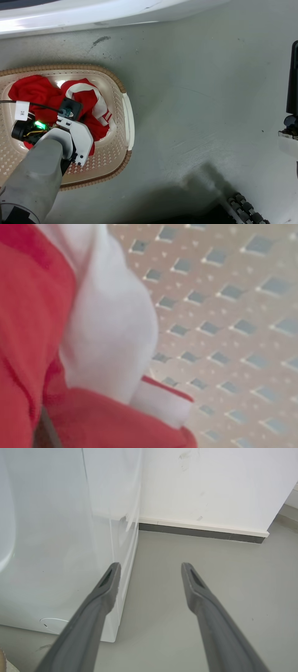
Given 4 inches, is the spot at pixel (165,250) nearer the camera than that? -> no
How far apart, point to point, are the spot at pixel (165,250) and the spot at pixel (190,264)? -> 0.4 inches
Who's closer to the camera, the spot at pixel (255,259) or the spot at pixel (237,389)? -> the spot at pixel (255,259)
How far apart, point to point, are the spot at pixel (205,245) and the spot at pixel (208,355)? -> 1.8 inches
